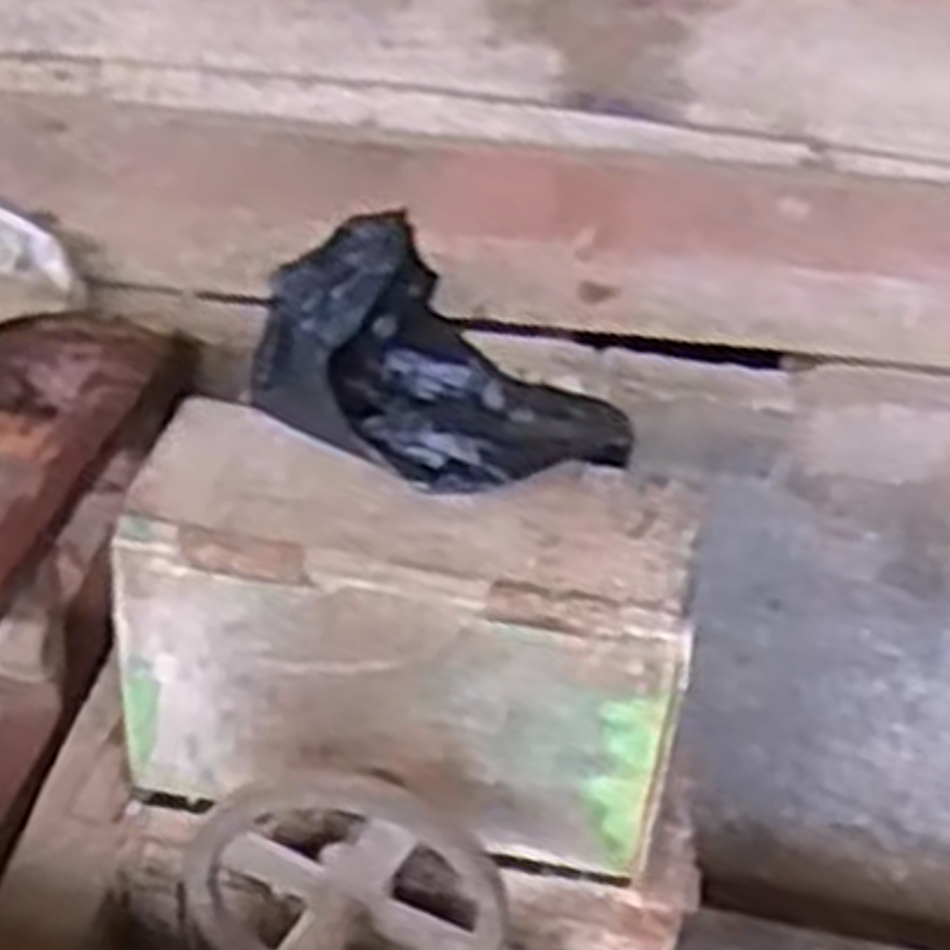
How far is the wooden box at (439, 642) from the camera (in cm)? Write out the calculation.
Endpoints: (111, 586), (685, 687)
Physical size: about 37.7 cm
Size in the image = sqrt((685 - 111)^2 + (687 - 586)^2) = 583 px
Focal length: about 1820 px
Depth = focal length * physical size / size in the image = 1820 * 37.7 / 583 = 117.7 cm
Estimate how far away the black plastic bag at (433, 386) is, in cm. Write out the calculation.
Endpoints: (348, 218), (622, 467)
Physical size: about 23.4 cm
Size in the image = sqrt((622 - 348)^2 + (467 - 218)^2) = 370 px
Depth = focal length * physical size / size in the image = 1820 * 23.4 / 370 = 115.1 cm
